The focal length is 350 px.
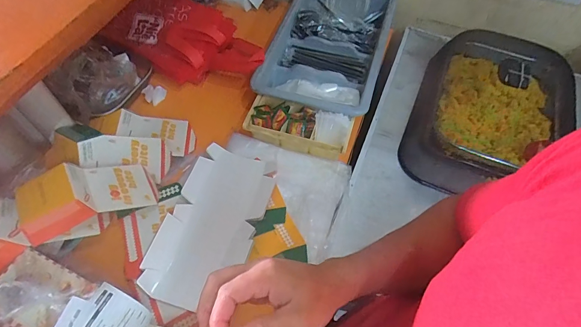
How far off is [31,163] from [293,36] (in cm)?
71.9

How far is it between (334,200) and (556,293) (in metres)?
0.522

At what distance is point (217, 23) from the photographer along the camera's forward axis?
0.981 meters

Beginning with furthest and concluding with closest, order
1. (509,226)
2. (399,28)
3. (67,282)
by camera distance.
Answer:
1. (399,28)
2. (67,282)
3. (509,226)

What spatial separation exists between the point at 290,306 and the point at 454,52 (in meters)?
0.847

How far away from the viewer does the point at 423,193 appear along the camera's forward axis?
2.478 ft

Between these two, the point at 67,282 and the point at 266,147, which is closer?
the point at 67,282

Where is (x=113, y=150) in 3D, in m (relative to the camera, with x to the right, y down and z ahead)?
(-0.365, -0.027, 0.718)

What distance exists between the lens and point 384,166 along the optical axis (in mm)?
789

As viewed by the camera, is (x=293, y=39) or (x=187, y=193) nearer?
(x=187, y=193)

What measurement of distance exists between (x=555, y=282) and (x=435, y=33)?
1.005 m

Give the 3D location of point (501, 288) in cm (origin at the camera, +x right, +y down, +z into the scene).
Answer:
(14.3, 8.5, 23.5)

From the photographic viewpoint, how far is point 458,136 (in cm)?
77.4

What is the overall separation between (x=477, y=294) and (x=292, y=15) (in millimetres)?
927

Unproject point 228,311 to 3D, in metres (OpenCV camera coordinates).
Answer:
(-0.055, 0.132, 0.311)

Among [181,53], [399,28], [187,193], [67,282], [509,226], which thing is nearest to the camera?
[509,226]

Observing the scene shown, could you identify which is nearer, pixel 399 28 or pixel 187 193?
pixel 187 193

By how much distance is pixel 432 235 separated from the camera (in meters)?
0.431

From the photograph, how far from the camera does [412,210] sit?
0.737 meters

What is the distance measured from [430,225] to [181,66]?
0.749m

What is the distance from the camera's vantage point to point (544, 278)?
216 mm

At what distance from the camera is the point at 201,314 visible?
0.325m

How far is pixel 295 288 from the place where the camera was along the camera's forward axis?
32.0 cm
